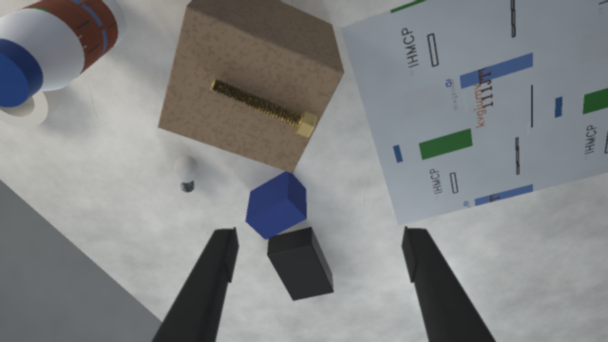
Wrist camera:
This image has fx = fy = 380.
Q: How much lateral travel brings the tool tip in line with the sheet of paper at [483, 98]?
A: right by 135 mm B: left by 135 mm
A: A: right by 135 mm
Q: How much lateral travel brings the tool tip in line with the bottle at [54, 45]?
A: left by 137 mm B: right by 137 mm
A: A: left by 137 mm
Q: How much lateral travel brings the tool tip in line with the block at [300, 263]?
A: Left by 12 mm
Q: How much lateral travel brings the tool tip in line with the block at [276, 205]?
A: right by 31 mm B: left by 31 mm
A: B: left by 31 mm
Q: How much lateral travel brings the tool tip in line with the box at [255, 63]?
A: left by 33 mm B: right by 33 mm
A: A: left by 33 mm
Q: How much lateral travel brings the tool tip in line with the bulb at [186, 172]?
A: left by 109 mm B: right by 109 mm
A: A: left by 109 mm
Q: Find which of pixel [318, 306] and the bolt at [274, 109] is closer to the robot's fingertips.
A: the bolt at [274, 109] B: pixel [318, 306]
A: A: the bolt at [274, 109]
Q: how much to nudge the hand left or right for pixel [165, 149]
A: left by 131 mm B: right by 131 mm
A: A: left by 131 mm
